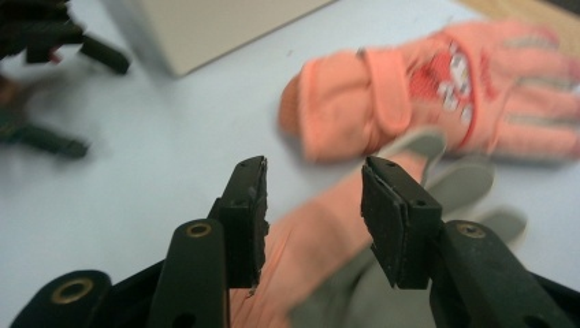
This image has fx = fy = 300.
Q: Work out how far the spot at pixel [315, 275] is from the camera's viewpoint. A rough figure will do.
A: I'd say 7 inches.
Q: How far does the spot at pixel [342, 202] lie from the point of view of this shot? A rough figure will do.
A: Depth: 7 inches.
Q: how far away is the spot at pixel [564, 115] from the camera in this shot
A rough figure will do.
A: Estimated at 8 inches.
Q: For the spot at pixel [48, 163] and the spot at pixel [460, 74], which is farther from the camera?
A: Farther: the spot at pixel [48, 163]
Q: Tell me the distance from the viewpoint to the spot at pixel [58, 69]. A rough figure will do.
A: It's 11 inches away.
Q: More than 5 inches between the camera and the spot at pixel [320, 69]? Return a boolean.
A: true
